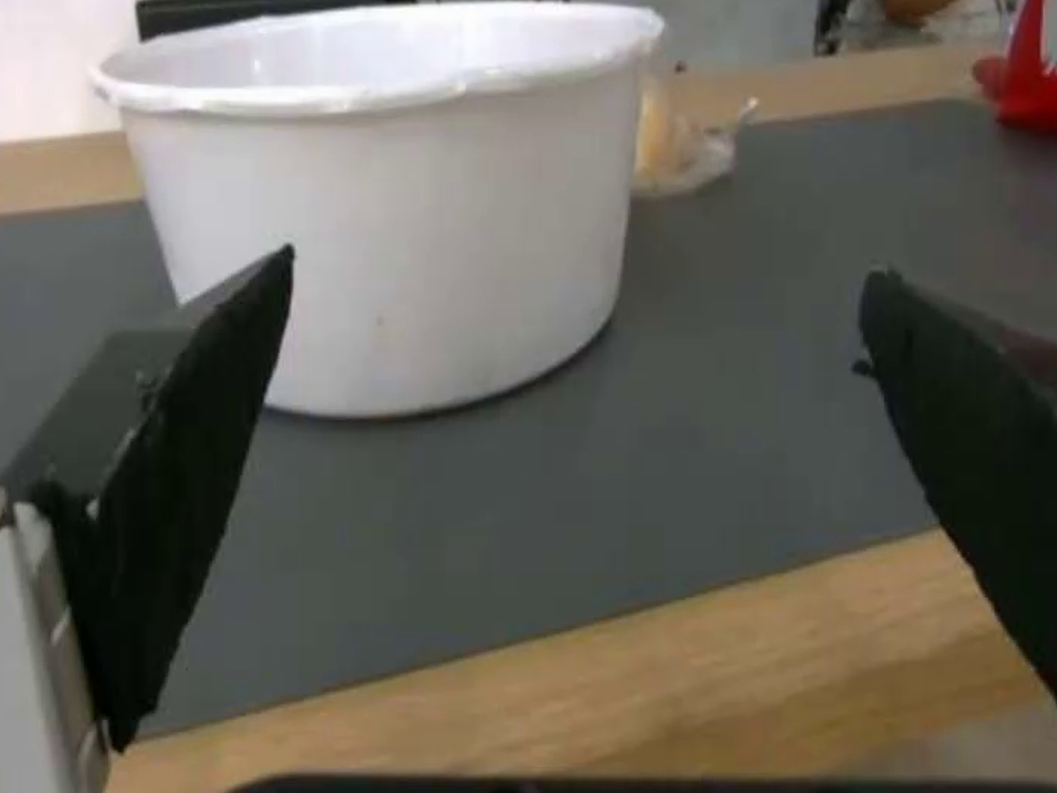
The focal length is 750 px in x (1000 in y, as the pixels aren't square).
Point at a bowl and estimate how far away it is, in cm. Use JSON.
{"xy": [397, 202], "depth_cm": 24.1}
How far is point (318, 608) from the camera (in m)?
0.199
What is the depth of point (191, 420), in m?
0.098
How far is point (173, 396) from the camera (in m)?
0.094
